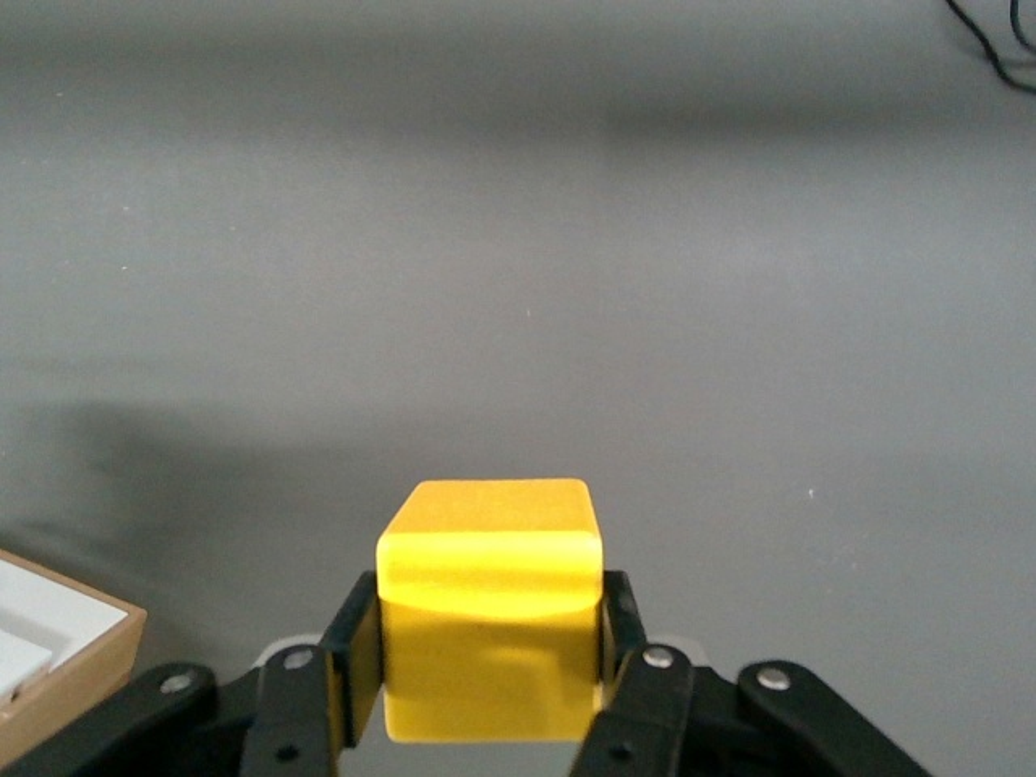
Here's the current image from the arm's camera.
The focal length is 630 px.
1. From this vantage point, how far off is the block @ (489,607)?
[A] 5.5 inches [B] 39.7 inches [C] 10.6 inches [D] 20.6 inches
A
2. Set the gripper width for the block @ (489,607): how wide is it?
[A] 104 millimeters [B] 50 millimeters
B
